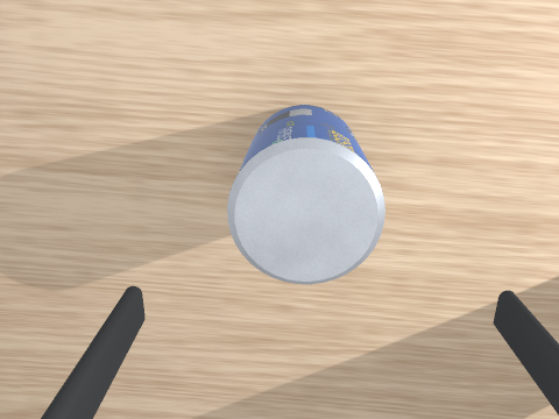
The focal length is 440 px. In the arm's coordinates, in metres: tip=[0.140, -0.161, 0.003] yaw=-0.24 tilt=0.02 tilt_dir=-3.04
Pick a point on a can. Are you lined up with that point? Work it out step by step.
Can: at (305, 198)
Where the gripper would land: (313, 217)
Gap right in the image ≈ -0.004 m
Gap up in the image ≈ 0.009 m
Image right, in the arm's axes = (cos(yaw), sin(yaw)) = (cos(-0.24), sin(-0.24)) = (0.971, -0.238)
Image up, in the arm's axes = (-sin(yaw), cos(yaw)) = (0.238, 0.971)
Move = gap right × image right + gap up × image up = -0.004 × (0.971, -0.238) + 0.009 × (0.238, 0.971) = (-0.002, 0.010) m
Goal = tip + move = (0.140, -0.161) + (-0.002, 0.010) = (0.138, -0.151) m
Length of the move = √((-0.002)² + 0.010²) = 0.010 m
Lined up (within 0.02 m)? 0.010 < 0.02, so yes
